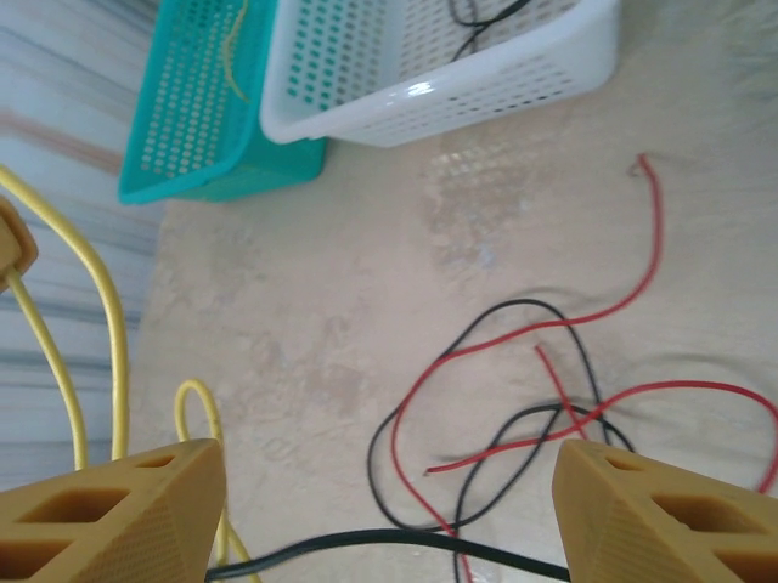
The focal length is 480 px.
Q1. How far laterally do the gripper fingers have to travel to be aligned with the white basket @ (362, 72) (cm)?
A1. 2.6 cm to the left.

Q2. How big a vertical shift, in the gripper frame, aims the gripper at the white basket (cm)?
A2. 5.4 cm up.

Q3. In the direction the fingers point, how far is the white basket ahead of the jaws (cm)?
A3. 38.8 cm.

